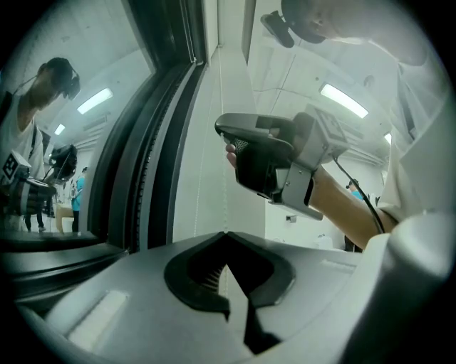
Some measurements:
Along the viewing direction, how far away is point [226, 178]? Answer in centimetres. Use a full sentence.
The distance between the lens and point [226, 178] is 27.0 cm.
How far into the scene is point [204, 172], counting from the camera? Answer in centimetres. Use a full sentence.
The estimated depth of point [204, 172] from the camera is 27.5 cm.
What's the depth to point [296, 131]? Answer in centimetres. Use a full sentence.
The z-distance from the camera to point [296, 131] is 10.4 cm.
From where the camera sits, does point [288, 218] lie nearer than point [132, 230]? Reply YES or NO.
NO.
